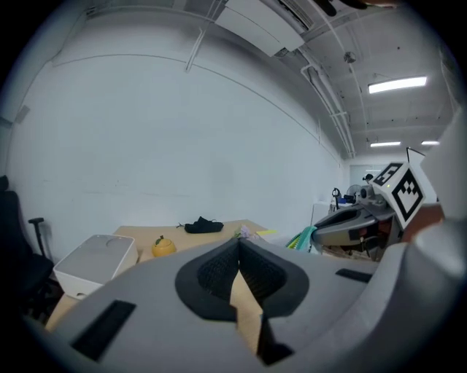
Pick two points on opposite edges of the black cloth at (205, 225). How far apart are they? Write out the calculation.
Real size ≈ 26.2 cm
Edges: (184, 225), (223, 225)
Size in the image = 223 - 184 = 39 px
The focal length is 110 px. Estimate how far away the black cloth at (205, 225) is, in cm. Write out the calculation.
Depth = focal length * real size / size in the image = 110 * 26.2 / 39 = 73.9 cm
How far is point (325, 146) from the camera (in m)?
2.196
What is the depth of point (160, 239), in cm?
36.7
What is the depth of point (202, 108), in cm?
74.3
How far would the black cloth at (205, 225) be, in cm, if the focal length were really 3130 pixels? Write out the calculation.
Depth = focal length * real size / size in the image = 3130 * 26.2 / 39 = 2102.7 cm
